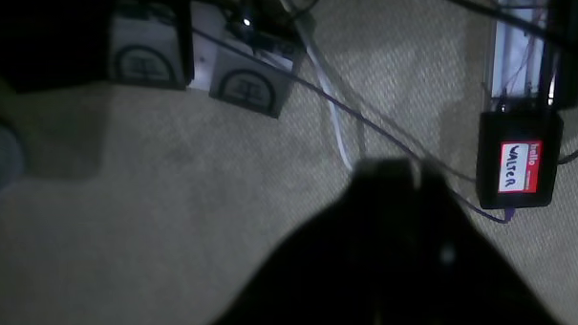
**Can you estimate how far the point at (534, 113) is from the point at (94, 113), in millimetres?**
Straight line: 570 mm.

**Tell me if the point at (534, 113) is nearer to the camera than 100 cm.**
Yes

